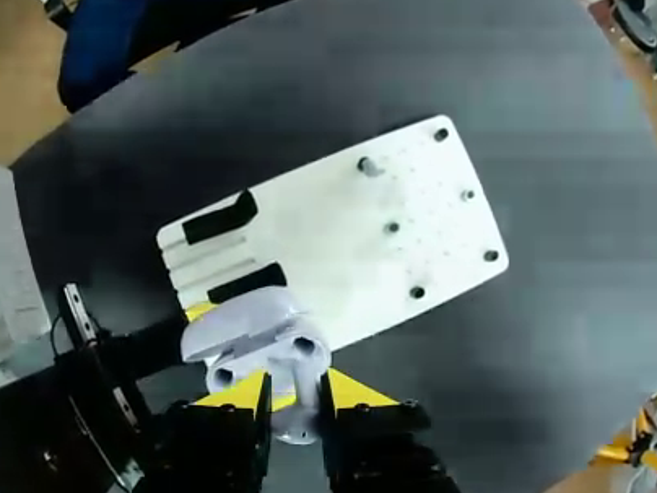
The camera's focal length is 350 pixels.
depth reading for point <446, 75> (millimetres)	312
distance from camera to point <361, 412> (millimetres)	100
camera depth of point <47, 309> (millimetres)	293
